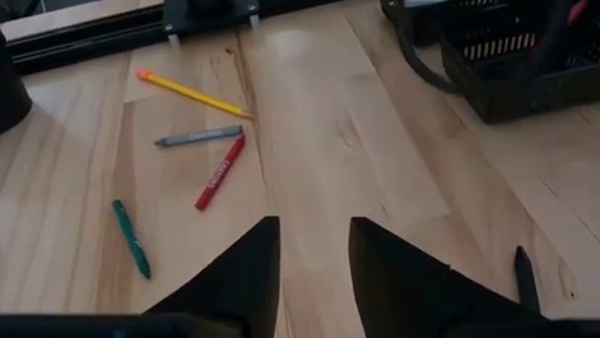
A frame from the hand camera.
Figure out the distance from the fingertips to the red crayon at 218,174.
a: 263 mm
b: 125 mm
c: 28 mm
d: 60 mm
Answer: a: 263 mm
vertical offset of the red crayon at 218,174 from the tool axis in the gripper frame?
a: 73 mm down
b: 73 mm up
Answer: a: 73 mm down
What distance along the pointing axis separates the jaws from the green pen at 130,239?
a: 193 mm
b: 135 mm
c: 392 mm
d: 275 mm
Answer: a: 193 mm
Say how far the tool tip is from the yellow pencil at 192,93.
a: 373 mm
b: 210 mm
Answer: a: 373 mm
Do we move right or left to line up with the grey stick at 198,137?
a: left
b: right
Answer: a: left
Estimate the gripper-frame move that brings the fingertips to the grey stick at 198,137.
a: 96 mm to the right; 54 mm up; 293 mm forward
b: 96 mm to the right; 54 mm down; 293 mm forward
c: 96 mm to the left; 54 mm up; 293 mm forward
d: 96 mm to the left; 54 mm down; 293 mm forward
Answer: d: 96 mm to the left; 54 mm down; 293 mm forward
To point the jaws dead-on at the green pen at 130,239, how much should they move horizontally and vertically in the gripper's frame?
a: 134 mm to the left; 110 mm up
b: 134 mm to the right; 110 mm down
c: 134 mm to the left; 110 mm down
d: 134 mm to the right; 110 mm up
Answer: c: 134 mm to the left; 110 mm down
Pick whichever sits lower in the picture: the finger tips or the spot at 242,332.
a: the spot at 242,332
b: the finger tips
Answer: a: the spot at 242,332
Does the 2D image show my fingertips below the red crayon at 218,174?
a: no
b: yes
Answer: b: yes
